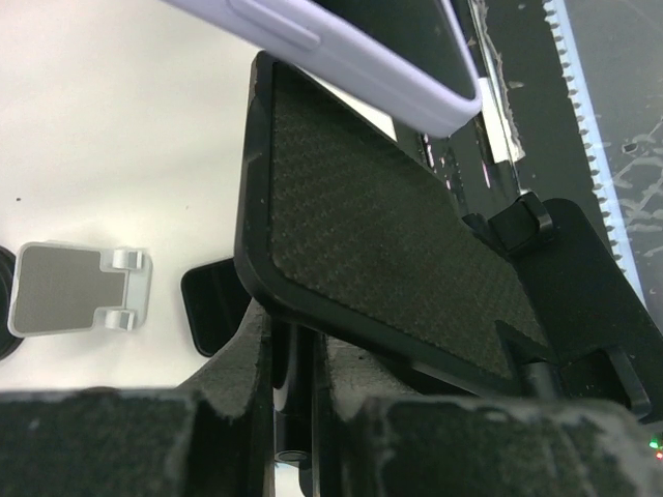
> ok so the spot at (659,47) and the spot at (277,340), which one is further away from the camera in this shot
the spot at (659,47)
> ok so the spot at (84,198) and the spot at (576,289), which one is further away from the camera in this shot
the spot at (84,198)
> ok so the spot at (17,290) and the spot at (655,220), which one is further away from the camera in this shot
the spot at (655,220)
> What's the range from the camera to the spot at (132,51)? (Unit: cm)
38.9 cm
> Report the point-to-point distance between the spot at (132,51) and the spot at (655,220). (Unit: cm)
44.8 cm
